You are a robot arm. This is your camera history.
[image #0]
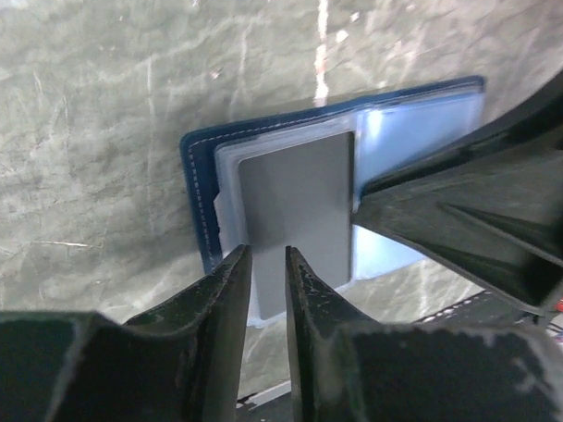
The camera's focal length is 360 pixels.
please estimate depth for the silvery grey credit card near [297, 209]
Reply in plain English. Its depth is about 6.4 inches.
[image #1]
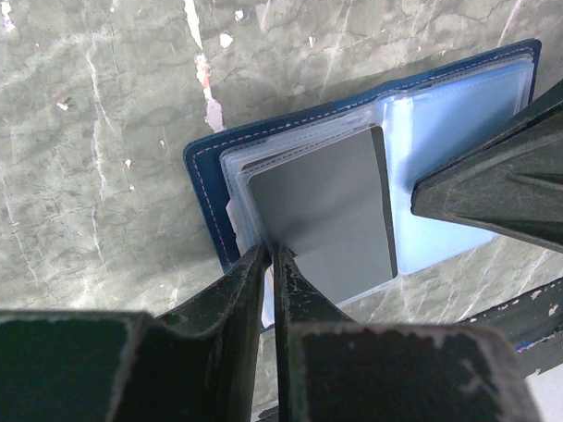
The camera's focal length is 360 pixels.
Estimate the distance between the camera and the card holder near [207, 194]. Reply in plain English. 5.3 inches from the camera.
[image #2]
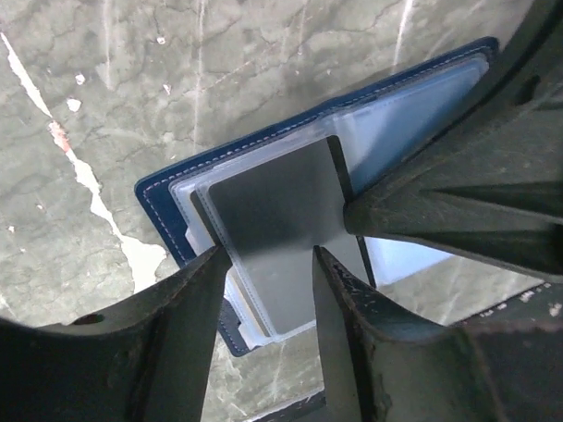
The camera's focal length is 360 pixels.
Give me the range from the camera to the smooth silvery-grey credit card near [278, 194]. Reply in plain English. I'd estimate 5.7 inches.
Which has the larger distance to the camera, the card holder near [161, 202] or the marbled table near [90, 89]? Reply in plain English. That would be the card holder.
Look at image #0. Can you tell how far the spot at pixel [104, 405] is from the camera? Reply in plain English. Depth: 1.4 inches.
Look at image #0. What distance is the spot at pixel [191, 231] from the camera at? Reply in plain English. Somewhere near 6.0 inches.
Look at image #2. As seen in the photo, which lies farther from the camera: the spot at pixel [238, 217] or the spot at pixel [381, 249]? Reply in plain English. The spot at pixel [381, 249], I'd say.
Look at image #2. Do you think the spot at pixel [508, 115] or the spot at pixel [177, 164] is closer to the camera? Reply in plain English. Closer: the spot at pixel [508, 115]
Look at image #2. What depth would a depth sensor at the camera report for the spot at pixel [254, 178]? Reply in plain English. Roughly 5.5 inches from the viewpoint.
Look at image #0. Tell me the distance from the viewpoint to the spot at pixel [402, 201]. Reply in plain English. Somewhere near 6.0 inches.
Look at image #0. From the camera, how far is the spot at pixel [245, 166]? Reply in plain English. The depth is 5.7 inches.
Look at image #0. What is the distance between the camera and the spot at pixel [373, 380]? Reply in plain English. Maybe 1.2 inches.
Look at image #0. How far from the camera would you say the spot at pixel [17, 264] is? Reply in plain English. Somewhere near 4.9 inches.
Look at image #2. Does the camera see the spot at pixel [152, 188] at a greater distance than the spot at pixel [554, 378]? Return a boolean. True
